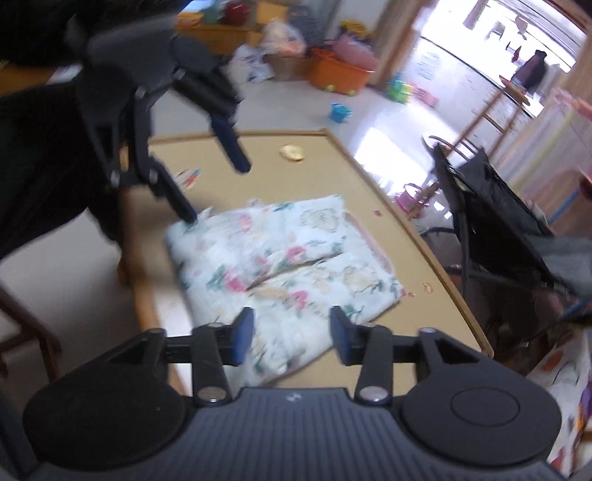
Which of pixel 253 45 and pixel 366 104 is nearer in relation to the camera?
pixel 253 45

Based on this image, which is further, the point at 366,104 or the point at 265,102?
the point at 366,104

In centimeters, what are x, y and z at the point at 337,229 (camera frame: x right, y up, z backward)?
(5.3, 2.1, -32.5)

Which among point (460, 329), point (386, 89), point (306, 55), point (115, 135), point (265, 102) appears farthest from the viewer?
point (386, 89)

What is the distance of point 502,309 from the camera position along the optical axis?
1.019 meters

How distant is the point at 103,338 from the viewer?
1.897 feet

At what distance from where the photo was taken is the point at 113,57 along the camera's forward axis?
11.9cm

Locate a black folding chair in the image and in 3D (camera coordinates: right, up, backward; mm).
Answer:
[489,209], at (544, 106, -612)

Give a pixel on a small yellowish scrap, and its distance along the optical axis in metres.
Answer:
(292, 152), 0.425 metres

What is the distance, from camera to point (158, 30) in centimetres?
13.8

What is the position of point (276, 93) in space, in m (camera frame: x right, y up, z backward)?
(-0.111, 1.055, -1.676)

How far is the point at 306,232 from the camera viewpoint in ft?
0.995

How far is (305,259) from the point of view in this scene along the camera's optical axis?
284mm

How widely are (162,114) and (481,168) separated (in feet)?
5.042

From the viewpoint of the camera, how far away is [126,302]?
661 mm

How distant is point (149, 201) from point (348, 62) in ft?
7.266

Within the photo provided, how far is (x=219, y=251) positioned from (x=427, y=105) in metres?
4.224

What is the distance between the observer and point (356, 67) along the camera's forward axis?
6.118 feet

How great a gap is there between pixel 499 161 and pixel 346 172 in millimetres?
1973
